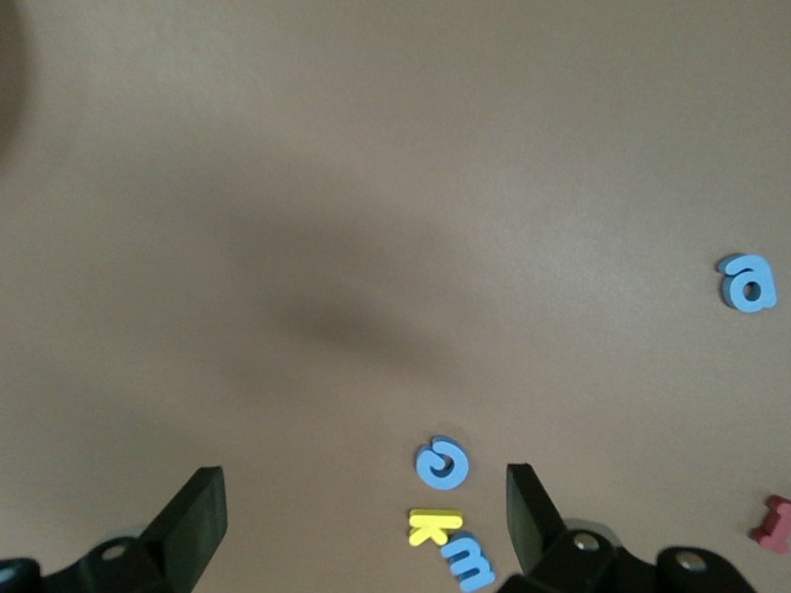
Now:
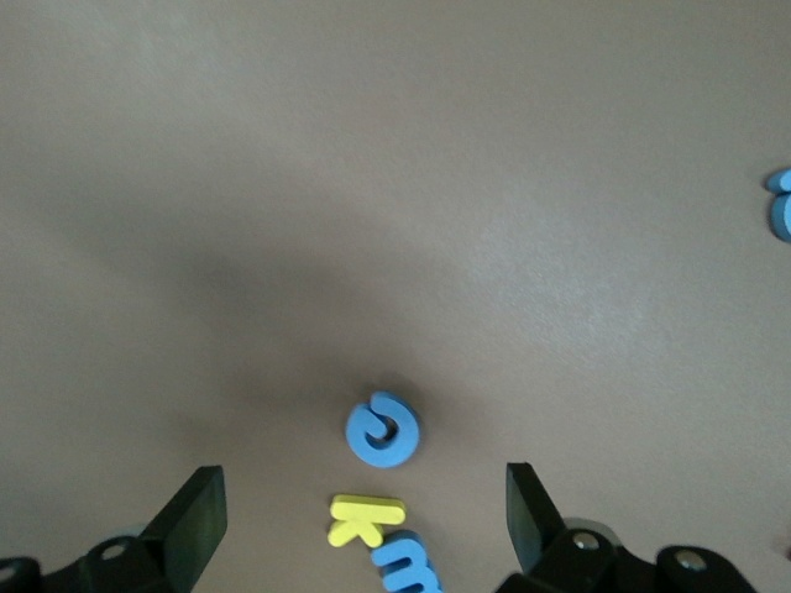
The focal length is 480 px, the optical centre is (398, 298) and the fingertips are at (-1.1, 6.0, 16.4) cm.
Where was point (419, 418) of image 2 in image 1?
[468, 453]
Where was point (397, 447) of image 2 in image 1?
[454, 475]
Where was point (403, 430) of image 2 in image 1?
[457, 463]
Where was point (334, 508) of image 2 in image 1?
[411, 519]
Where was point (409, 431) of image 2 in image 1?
[462, 463]
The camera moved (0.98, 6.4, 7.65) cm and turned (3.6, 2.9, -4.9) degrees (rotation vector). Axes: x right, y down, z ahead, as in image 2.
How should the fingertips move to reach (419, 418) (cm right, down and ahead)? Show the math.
Same point in image 1: (468, 453)
Lens distortion: small
Without the rotation = (468, 453) rotated by (-3.6, -2.9, 4.9) degrees = (430, 491)
Parallax in y = 491 − 418 = 73 px
Pixels from centre = 491 − 298 = 193 px
Depth = (focal length × move down − pixels from centre × move ahead) ÷ parallax = (480 × 6.4 − 193 × 7.65) ÷ 73 = (3072 − 1476.45) ÷ 73 = 1595.55 ÷ 73 = 21.9 cm
Right of the camera = (x − centre x) × depth ÷ focal length = (419 − 398) × 21.9 ÷ 480 = 1.0 cm
Down from the camera = (y − centre y) × depth ÷ focal length = (418 − 298) × 21.9 ÷ 480 = 5.5 cm
From the fingertips = (right, down, depth) − fingertips = (1.0, 5.5, 21.9) − (-1.1, 6.0, 16.4) = (2.1, -0.5, 5.5) cm
Between the fingers? no
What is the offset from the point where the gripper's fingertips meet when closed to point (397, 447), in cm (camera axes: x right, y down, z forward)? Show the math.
Same point in image 1: (454, 475)
Lens distortion: small
Without the rotation = (454, 475) rotated by (-3.6, -2.9, 4.9) degrees = (414, 513)
Parallax in y = 513 − 447 = 66 px
Pixels from centre = 513 − 298 = 215 px
Depth = (focal length × move down − pixels from centre × move ahead) ÷ parallax = (480 × 6.4 − 215 × 7.65) ÷ 66 = (3072 − 1644.75) ÷ 66 = 1427.25 ÷ 66 = 21.6 cm
Right of the camera = (x − centre x) × depth ÷ focal length = (397 − 398) × 21.6 ÷ 480 = 0.0 cm
Down from the camera = (y − centre y) × depth ÷ focal length = (447 − 298) × 21.6 ÷ 480 = 6.7 cm
From the fingertips = (right, down, depth) − fingertips = (0.0, 6.7, 21.6) − (-1.1, 6.0, 16.4) = (1.1, 0.7, 5.2) cm
Between the fingers? no
